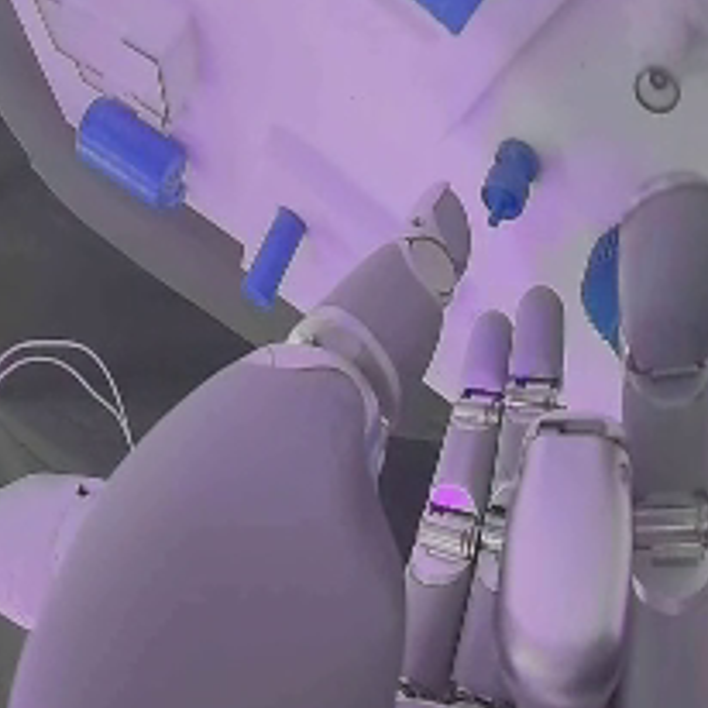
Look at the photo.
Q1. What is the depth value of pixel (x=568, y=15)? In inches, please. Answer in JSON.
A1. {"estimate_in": 3.5}

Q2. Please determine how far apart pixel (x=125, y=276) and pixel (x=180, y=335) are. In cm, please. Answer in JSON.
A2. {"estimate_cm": 20.8}

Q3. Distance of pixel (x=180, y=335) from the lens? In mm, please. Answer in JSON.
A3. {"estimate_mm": 1119}

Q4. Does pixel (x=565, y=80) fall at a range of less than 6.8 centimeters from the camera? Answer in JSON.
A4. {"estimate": false}

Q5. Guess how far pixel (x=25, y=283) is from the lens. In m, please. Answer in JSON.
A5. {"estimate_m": 1.117}

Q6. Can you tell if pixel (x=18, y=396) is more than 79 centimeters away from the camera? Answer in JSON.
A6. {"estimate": true}

